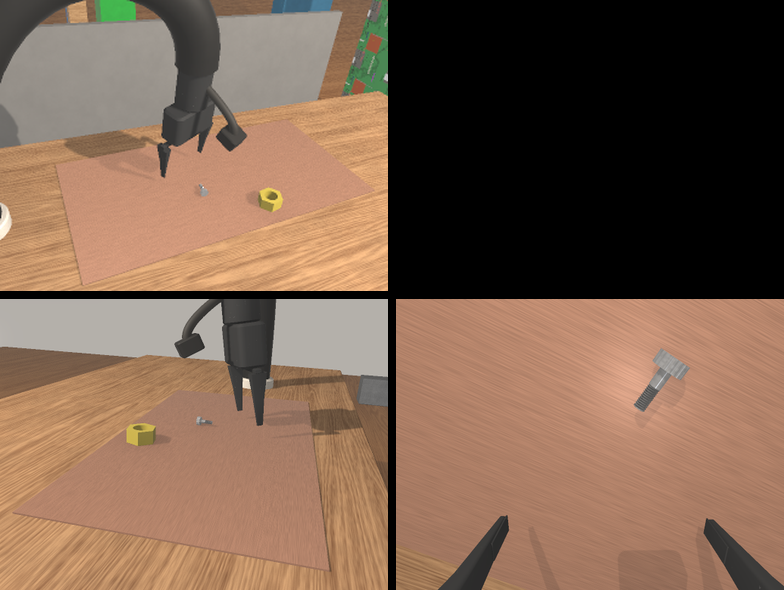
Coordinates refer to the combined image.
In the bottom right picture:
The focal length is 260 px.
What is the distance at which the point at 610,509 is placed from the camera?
0.15 meters

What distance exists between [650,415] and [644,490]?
4.5 centimetres

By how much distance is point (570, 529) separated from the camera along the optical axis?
16.3 cm

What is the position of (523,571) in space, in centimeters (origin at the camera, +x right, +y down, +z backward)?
(-4.7, 9.1, -18.4)

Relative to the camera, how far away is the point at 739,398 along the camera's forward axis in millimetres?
119

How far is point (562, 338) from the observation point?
4.42 inches

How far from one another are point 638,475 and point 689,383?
5.4 cm

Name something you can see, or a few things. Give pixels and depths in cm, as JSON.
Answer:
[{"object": "bolt", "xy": [661, 377], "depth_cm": 10.7}]

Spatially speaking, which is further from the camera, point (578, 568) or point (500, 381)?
point (578, 568)

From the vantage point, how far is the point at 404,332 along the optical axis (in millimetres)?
116

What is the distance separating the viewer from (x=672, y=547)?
0.16m

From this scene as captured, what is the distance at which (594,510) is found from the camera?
154 mm

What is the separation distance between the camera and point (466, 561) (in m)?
0.10

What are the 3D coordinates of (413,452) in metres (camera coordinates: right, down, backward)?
(-0.099, 0.005, -0.144)

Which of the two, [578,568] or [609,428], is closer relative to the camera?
[609,428]

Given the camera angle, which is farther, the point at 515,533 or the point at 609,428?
the point at 515,533

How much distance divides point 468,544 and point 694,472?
0.15m

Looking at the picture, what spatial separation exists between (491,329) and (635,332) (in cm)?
6.2
